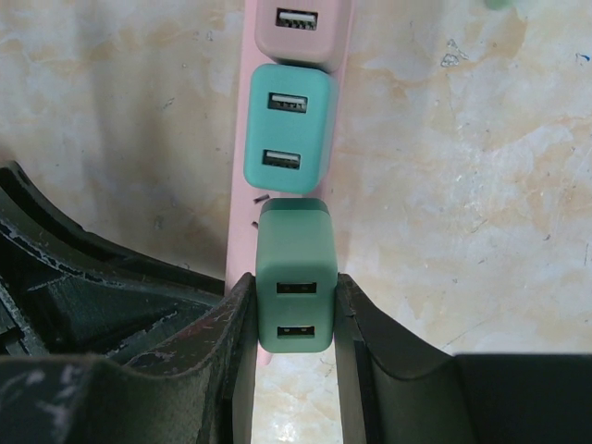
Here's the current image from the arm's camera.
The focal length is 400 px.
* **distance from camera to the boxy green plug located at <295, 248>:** 0.125 meters.
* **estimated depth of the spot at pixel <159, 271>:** 0.190 meters.
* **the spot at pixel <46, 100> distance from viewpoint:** 0.216 meters.
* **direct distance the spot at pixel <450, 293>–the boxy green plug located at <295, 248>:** 0.125 meters.
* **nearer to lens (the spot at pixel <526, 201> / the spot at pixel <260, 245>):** The spot at pixel <260, 245>.
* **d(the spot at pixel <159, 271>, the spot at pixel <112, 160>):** 0.073 meters.
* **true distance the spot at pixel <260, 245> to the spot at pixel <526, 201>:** 0.143 meters.
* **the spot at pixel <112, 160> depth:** 0.220 meters.
